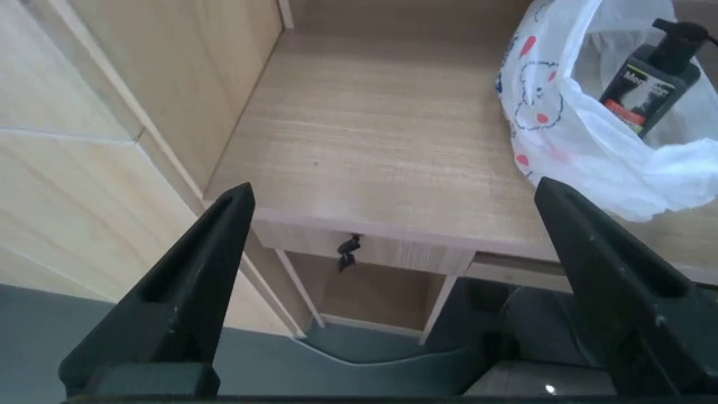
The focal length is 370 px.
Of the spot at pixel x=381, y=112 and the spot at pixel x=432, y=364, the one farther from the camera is the spot at pixel x=432, y=364.
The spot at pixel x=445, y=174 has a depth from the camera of 0.374 meters.
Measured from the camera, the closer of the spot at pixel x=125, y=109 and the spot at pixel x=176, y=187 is the spot at pixel x=125, y=109.
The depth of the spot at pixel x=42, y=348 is 0.956 meters.
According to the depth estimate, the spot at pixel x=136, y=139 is 0.281 meters from the camera.
